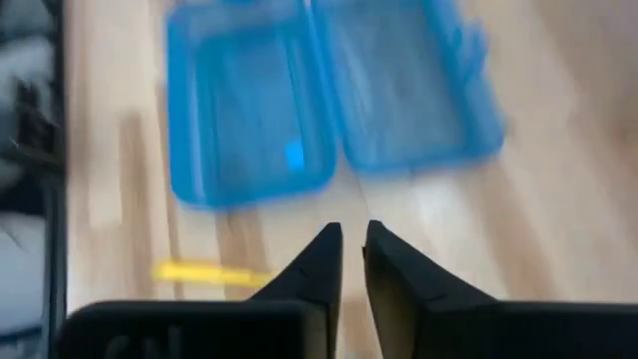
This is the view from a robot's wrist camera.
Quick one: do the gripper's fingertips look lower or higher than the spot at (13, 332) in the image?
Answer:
Higher
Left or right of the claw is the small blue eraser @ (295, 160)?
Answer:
Left
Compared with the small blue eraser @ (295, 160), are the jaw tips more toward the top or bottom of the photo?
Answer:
Bottom
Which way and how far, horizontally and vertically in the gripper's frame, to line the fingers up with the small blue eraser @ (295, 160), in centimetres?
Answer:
Left by 3.4 centimetres, then down by 3.3 centimetres
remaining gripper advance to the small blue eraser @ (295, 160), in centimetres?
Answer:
19.6 centimetres
